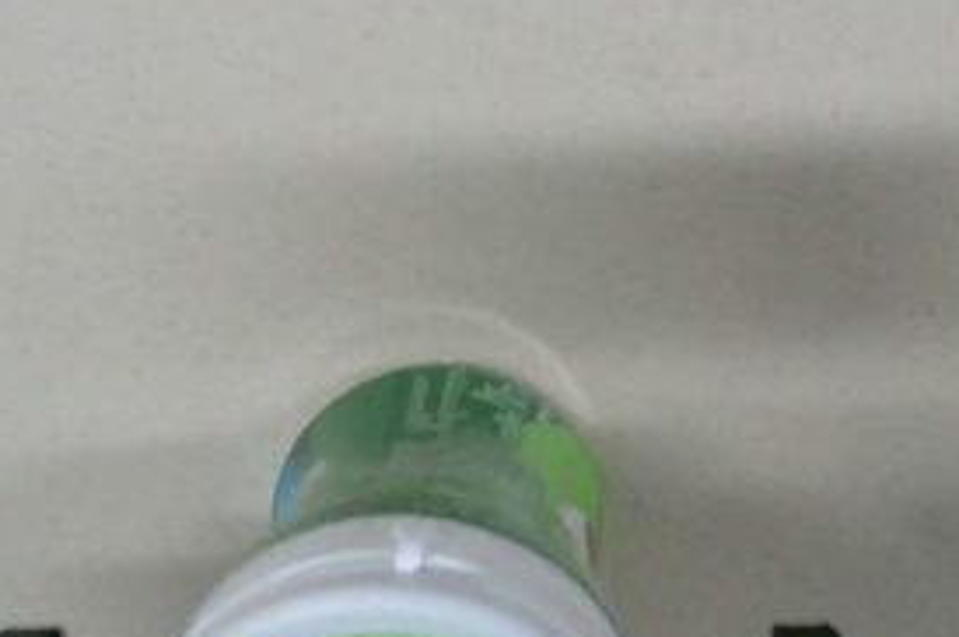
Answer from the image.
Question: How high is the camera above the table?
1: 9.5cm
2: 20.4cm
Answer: 2

